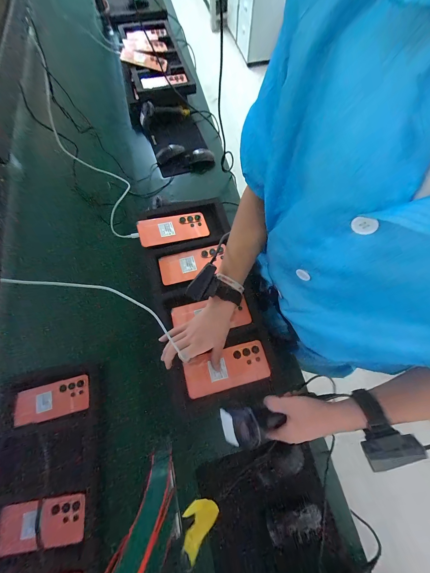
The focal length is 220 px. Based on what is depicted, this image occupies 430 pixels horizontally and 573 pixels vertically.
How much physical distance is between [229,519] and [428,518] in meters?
1.572

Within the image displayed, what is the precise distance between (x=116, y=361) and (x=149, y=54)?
1146 millimetres

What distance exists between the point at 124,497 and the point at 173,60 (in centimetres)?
140.1

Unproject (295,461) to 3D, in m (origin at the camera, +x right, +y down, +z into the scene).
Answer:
(0.173, 0.377, 0.457)

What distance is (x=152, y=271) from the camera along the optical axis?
517mm

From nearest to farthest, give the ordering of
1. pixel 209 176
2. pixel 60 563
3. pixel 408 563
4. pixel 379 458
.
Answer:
1. pixel 379 458
2. pixel 60 563
3. pixel 209 176
4. pixel 408 563

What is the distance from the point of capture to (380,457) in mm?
285

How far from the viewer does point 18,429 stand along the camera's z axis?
1.551ft

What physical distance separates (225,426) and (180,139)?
0.939 meters

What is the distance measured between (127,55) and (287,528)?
1.495 m

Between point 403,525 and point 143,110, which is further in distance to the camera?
point 403,525

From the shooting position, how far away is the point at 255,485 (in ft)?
1.463

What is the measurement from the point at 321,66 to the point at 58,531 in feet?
2.656

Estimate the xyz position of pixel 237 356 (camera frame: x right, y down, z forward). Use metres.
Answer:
(0.048, 0.148, 0.455)

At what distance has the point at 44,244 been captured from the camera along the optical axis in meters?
0.425

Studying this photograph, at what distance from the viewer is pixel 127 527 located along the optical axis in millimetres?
406

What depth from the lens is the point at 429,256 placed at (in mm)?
167

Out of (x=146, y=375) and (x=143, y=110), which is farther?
(x=143, y=110)

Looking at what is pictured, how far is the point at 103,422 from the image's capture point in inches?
19.49

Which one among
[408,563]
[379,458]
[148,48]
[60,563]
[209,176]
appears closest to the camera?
[379,458]

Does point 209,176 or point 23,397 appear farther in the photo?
point 209,176

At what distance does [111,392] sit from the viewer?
1.705ft

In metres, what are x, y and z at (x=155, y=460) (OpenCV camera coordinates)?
(-0.125, 0.370, 0.455)
